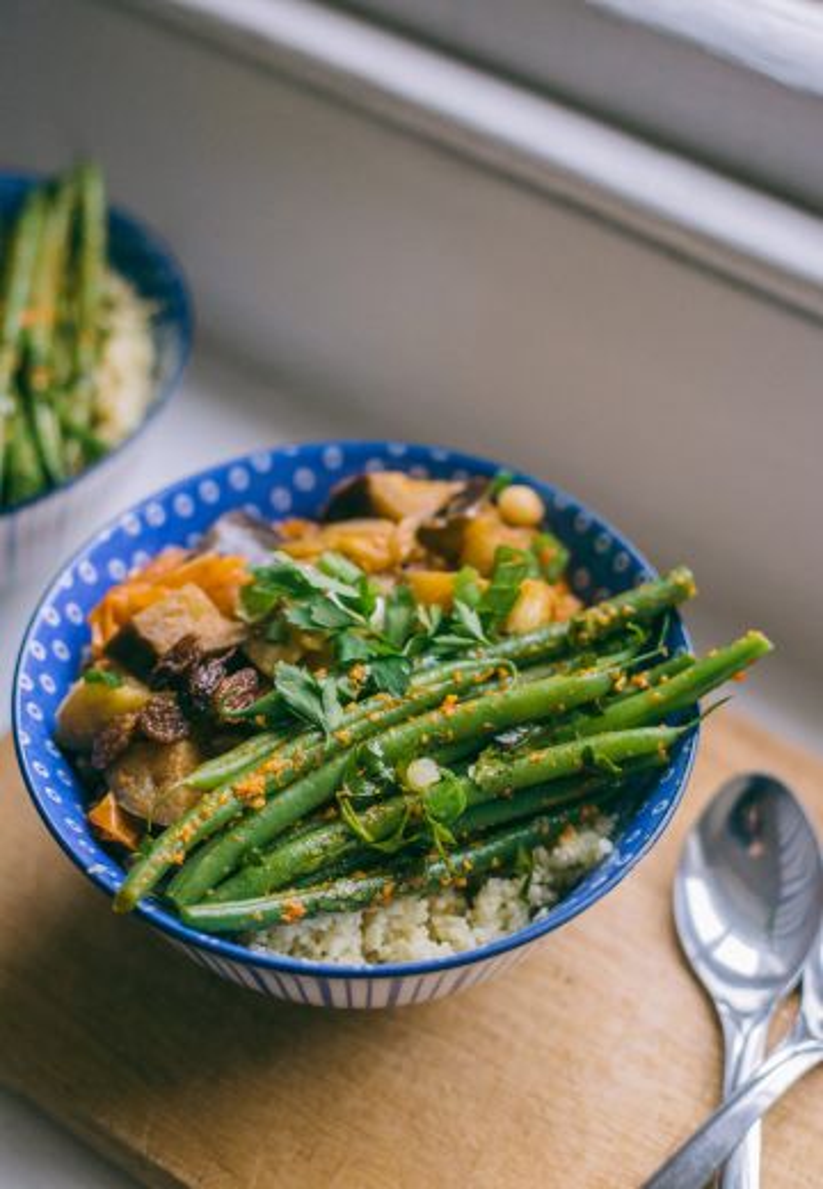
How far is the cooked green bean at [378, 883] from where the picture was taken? 41.7 cm.
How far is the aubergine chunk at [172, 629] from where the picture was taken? 44.6 cm.
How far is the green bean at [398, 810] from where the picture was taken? 41.9 cm.
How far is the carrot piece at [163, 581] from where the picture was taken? 46.9 cm.
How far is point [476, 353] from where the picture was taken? 56.9 cm.
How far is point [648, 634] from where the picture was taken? 45.8 cm.
